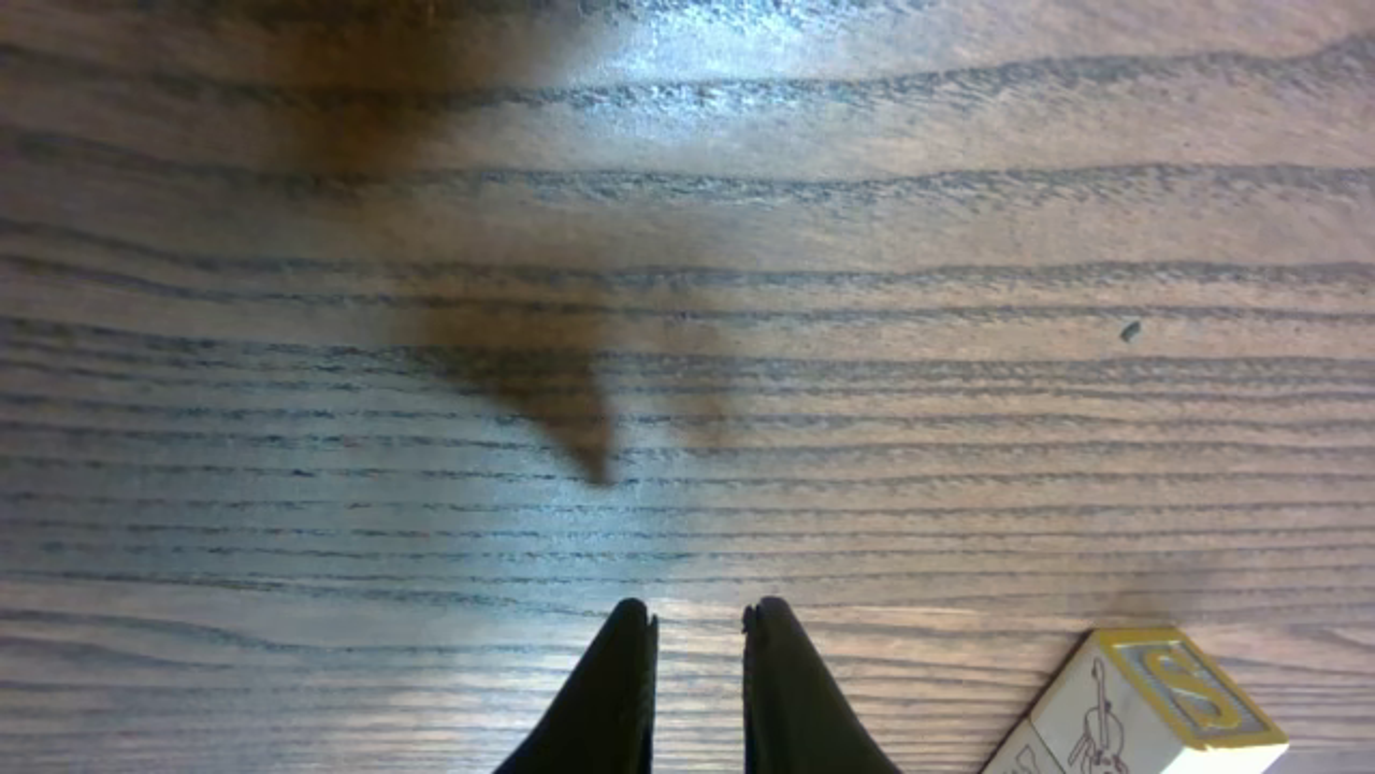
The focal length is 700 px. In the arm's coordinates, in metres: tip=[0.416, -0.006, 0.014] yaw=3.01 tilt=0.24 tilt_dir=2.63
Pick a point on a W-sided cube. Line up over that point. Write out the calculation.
W-sided cube: at (1144, 712)
Going straight down, the gripper lands at: (657, 530)
Gap right in the image ≈ 0.099 m
Gap up in the image ≈ -0.053 m
Image right, in the arm's axes = (cos(yaw), sin(yaw)) = (cos(3.01), sin(3.01)) = (-0.991, 0.131)
Image up, in the arm's axes = (-sin(yaw), cos(yaw)) = (-0.131, -0.991)
Move = gap right · image right + gap up · image up = 0.099 · (-0.991, 0.131) + (-0.053) · (-0.131, -0.991) = (-0.091, 0.065) m
New position = tip + move = (0.416, -0.006) + (-0.091, 0.065) = (0.325, 0.059) m
Distance to move = √((-0.091)² + 0.065²) = 0.112 m
Lined up to begin with (within 0.02 m)? 0.112 ≥ 0.02, so no
